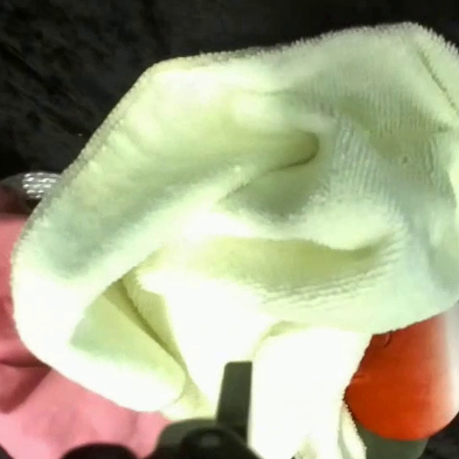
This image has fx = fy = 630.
* **the white towel near [279, 213] measured width:** 16.0 cm.
* **the white towel near [279, 213] distance to camera:** 23.0 cm.
